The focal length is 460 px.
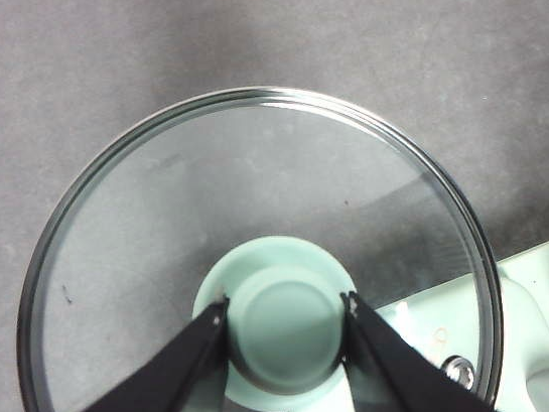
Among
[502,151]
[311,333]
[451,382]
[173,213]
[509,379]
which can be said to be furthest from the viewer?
[502,151]

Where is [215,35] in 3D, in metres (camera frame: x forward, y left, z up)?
(0.409, 0.053, 0.152)

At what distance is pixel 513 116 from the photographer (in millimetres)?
398

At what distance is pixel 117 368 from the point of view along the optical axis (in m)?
0.349

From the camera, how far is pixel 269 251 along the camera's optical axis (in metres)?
0.118

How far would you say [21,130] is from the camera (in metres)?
0.387

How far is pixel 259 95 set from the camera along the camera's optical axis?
15.8 cm

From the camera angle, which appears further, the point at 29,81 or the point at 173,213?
the point at 29,81

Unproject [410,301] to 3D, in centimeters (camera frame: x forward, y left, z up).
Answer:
(25.0, -7.5, -5.3)

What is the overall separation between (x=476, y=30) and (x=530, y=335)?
281 millimetres

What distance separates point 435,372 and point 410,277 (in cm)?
29.4

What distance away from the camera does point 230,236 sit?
0.366 meters

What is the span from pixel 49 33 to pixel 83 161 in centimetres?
12.4

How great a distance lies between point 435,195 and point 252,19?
312 mm

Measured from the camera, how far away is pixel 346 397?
0.857 feet

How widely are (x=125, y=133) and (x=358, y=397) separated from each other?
0.352 feet

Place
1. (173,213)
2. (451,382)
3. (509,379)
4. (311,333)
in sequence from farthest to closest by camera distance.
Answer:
(173,213) → (509,379) → (311,333) → (451,382)

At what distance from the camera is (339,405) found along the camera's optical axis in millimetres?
261

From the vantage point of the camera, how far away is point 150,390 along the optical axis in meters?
0.079

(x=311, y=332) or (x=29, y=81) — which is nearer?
(x=311, y=332)

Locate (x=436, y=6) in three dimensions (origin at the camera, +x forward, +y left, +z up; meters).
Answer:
(0.420, -0.150, 0.185)

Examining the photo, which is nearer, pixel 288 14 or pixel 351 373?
pixel 351 373

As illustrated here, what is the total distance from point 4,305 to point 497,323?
13.76 inches
